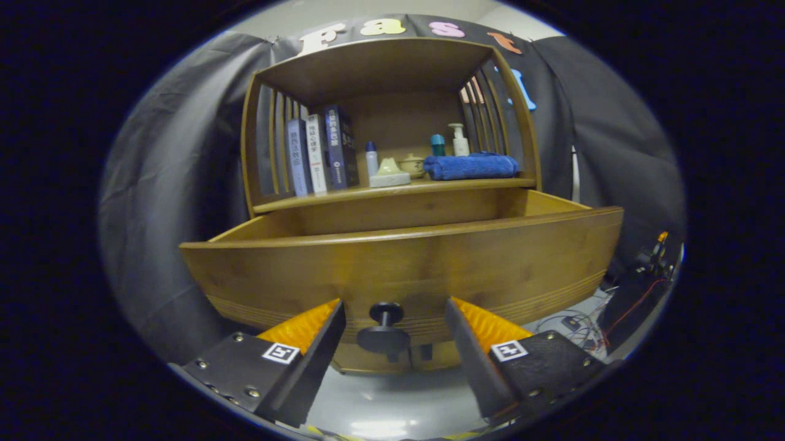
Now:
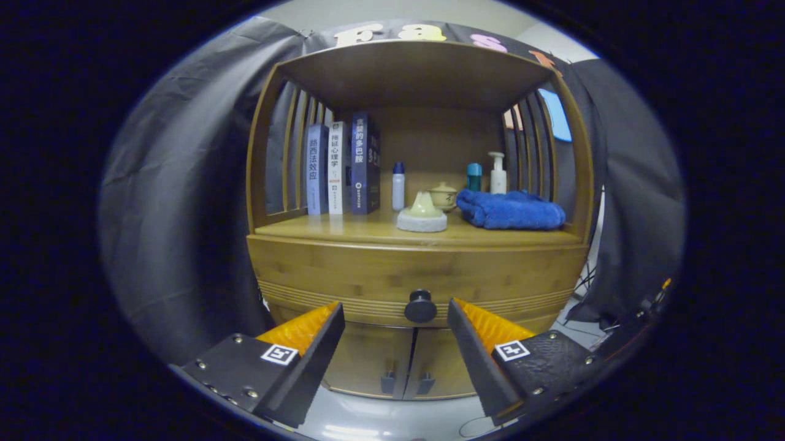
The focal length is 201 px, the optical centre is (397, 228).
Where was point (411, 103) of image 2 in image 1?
[374, 92]
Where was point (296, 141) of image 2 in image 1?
[278, 135]
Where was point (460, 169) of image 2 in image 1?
[426, 141]
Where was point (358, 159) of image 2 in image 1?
[334, 143]
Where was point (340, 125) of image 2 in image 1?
[314, 117]
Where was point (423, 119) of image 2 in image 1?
[387, 103]
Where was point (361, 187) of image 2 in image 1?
[339, 166]
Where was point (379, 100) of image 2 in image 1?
[346, 92]
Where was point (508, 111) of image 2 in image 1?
[463, 89]
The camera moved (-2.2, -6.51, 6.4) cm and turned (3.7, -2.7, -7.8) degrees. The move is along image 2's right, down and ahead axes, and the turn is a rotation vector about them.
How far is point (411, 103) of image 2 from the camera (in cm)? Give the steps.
Match in image 1: (374, 92)
Lens distortion: too large to triangulate
Depth by eye: about 49.1 cm
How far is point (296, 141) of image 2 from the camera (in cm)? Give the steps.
Match in image 1: (278, 135)
Lens distortion: too large to triangulate
Depth by eye: about 36.3 cm
